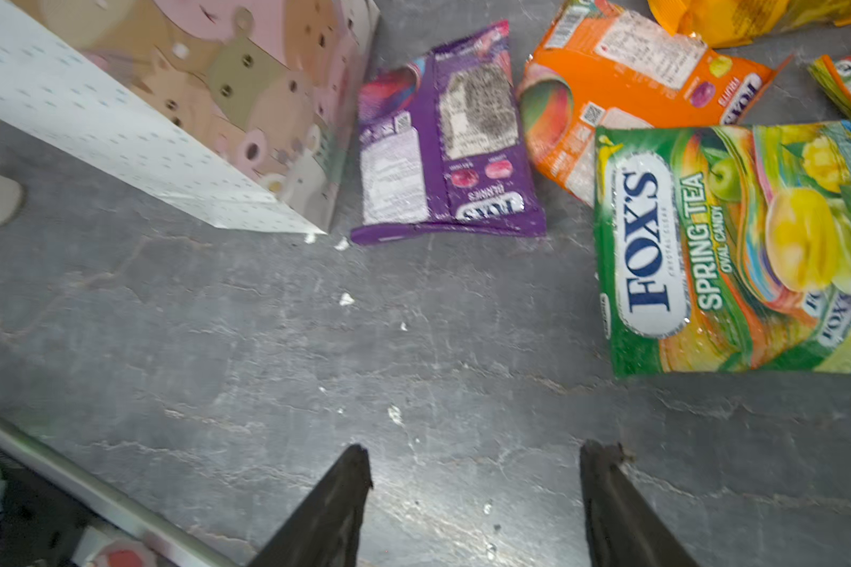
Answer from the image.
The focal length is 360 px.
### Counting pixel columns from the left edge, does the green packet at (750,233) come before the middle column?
No.

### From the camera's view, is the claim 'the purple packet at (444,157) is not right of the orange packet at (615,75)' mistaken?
No.

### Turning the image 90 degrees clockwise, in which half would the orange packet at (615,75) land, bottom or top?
Bottom.

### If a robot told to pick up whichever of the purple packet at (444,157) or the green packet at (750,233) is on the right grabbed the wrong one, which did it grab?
The purple packet.

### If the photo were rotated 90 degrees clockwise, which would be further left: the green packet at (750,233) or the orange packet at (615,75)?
The green packet.

